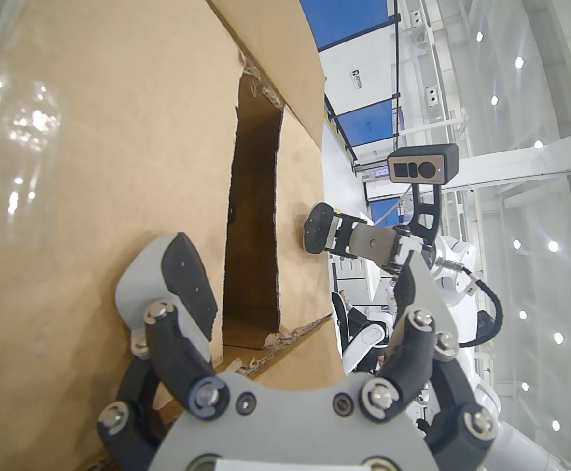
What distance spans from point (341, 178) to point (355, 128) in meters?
0.953

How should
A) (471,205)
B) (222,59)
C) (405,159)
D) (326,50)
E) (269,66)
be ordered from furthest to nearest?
(471,205), (326,50), (405,159), (269,66), (222,59)

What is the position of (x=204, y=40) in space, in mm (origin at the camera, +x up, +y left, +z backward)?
(111, 47, -130)

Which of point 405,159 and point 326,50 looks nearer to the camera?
point 405,159

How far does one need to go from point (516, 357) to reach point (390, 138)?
6.488 meters

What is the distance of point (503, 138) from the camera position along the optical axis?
5.150 meters

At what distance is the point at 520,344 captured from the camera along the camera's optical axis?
523.4 centimetres

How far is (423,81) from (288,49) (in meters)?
6.479

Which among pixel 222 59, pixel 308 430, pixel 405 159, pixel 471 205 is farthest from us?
pixel 471 205

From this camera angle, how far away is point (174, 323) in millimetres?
70

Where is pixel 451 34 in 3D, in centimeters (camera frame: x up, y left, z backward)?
(489.9, -400.8, -510.1)

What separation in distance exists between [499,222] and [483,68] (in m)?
3.897

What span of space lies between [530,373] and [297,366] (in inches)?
340.05

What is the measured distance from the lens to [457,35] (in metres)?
5.064

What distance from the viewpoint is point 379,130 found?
4.420 m

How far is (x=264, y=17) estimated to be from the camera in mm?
184

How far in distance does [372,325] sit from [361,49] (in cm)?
302.0

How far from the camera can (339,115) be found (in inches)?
154.11

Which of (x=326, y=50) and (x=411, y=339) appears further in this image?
(x=326, y=50)

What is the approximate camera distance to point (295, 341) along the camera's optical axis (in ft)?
0.702

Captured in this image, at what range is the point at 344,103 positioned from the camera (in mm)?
3613

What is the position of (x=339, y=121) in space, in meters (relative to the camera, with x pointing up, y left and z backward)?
(2.042, -0.964, -4.105)
